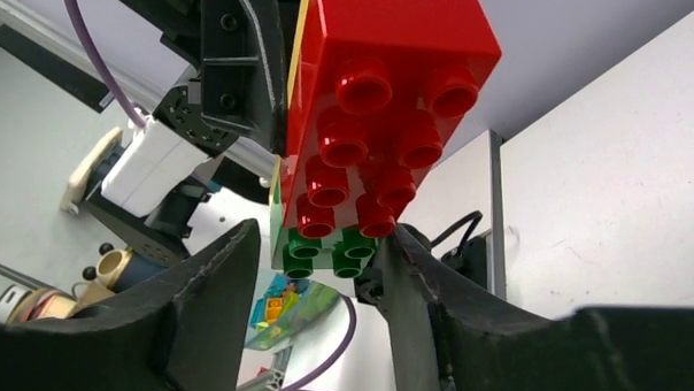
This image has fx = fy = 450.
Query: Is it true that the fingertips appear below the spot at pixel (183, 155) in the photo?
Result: Yes.
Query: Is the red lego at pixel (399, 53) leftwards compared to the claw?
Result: no
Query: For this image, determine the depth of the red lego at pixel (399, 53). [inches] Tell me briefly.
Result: The depth of the red lego at pixel (399, 53) is 2.8 inches.
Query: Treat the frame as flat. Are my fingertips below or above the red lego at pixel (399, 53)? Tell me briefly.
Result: In the frame, the fingertips are below the red lego at pixel (399, 53).
